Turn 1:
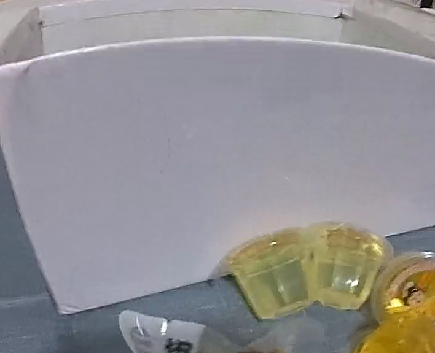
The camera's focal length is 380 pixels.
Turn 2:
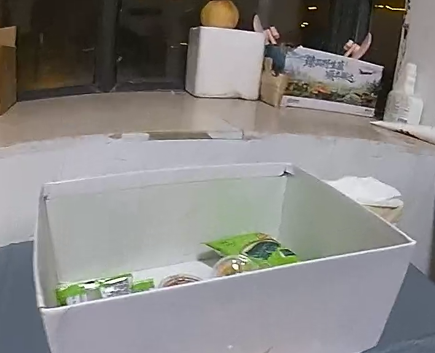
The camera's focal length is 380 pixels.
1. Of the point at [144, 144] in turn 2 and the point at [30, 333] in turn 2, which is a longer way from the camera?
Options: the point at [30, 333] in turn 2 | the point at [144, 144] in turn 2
the point at [144, 144] in turn 2
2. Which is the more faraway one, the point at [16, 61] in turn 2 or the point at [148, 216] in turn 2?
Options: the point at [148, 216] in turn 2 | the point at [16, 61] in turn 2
the point at [16, 61] in turn 2
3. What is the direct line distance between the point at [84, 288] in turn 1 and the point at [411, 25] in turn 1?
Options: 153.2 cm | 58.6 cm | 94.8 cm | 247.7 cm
58.6 cm
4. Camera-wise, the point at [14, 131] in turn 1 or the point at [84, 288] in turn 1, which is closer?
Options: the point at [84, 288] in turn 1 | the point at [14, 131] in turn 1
the point at [14, 131] in turn 1
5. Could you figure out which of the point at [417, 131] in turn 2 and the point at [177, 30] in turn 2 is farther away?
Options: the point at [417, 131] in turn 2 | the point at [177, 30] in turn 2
the point at [177, 30] in turn 2
